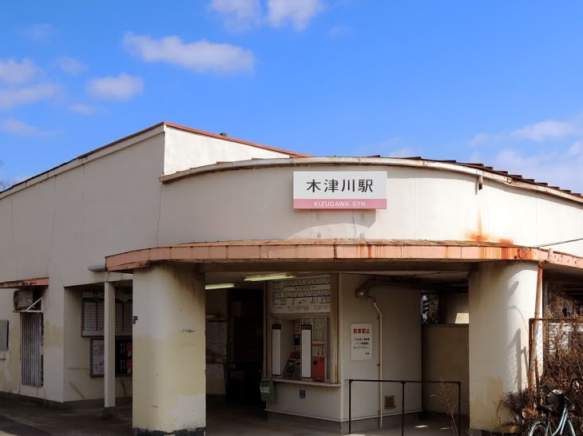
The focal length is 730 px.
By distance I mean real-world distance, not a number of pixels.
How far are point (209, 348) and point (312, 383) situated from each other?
487 cm

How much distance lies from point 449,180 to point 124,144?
6.58 m

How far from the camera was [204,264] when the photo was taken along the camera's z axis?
1183 centimetres

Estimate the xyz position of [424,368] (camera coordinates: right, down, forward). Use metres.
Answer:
(2.63, 2.97, 14.17)

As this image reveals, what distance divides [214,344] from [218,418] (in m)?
2.95

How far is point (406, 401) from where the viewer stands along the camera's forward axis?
13.4 m

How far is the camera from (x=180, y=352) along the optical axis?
1158 cm

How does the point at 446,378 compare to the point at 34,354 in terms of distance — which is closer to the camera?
the point at 446,378

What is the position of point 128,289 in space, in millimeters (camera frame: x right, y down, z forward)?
(-3730, 1637, 16653)

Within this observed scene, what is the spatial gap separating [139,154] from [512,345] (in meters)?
7.63

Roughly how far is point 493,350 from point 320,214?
3.30 m

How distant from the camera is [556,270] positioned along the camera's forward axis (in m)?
12.7

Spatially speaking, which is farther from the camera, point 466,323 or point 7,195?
point 7,195

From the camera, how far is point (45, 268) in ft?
57.9

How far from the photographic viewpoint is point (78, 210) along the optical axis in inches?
638

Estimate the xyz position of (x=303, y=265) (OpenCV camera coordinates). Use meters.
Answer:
(0.20, 0.76, 11.58)

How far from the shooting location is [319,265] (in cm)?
1165

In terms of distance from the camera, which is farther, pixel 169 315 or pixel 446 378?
pixel 446 378

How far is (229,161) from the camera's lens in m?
12.7

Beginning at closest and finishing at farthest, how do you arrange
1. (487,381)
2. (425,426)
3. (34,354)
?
(487,381) < (425,426) < (34,354)

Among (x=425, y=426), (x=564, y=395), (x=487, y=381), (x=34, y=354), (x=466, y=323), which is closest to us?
(x=564, y=395)

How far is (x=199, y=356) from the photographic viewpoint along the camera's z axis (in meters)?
11.8

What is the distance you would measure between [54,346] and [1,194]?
5674 mm
